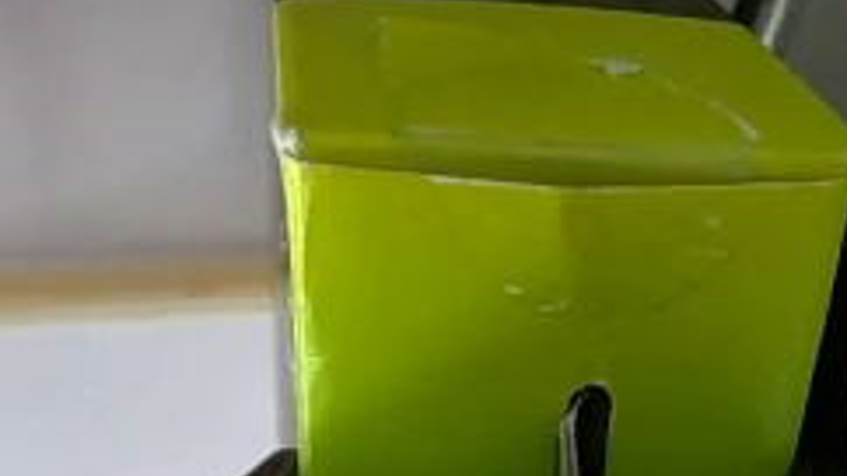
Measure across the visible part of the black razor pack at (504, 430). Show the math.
Physical size ≈ 4.5 cm
Opposite edges: (299, 430), (799, 430)
Apparent size = 799 − 299 = 500 px
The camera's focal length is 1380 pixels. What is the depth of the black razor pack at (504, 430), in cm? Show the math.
Distance from the camera = focal length × physical size / apparent size = 1380 × 4.5 / 500 = 12.4 cm
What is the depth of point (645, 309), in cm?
11.5
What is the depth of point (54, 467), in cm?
42.8
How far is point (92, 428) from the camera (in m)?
0.442
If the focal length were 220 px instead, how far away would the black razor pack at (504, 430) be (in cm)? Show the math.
Distance from the camera = focal length × physical size / apparent size = 220 × 4.5 / 500 = 2.0 cm
